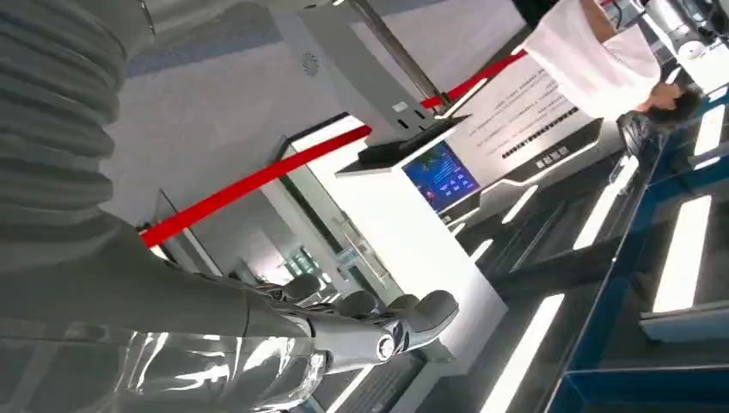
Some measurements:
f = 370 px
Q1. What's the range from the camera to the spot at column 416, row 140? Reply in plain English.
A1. The camera sees the spot at column 416, row 140 at a depth of 1.26 m.

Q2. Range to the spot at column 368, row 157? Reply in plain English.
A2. The depth of the spot at column 368, row 157 is 1.31 m.

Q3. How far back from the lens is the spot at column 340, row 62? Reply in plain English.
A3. The camera is separated from the spot at column 340, row 62 by 1.30 m.

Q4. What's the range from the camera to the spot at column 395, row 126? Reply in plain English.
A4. The estimated depth of the spot at column 395, row 126 from the camera is 1.28 m.

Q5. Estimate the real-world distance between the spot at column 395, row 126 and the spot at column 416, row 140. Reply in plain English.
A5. The segment joining the spot at column 395, row 126 and the spot at column 416, row 140 has a length of 0.09 m.

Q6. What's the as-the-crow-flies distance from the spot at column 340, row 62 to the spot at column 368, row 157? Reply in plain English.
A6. The straight-line distance between the spot at column 340, row 62 and the spot at column 368, row 157 is 0.35 m.

